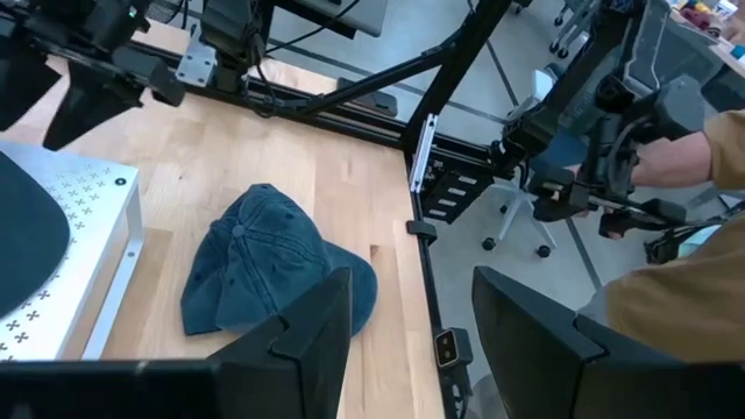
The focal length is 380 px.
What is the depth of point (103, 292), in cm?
42.0
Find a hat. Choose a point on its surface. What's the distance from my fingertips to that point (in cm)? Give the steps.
Where the fingertips would meet: pixel (410, 279), depth ≈ 11.0 cm
Hat: pixel (264, 256), depth ≈ 45.0 cm
Ahead = object depth - fingertip depth = 45.0 - 11.0 = 34.0 cm
Right of the fingertips ≈ -14.2 cm
Down from the fingertips ≈ 3.2 cm
Total distance = √(ahead² + right² + down²) = √(34.0² + (-14.2)² + 3.2²) = 37.0 cm
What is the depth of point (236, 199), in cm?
51.3
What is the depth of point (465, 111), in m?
2.758
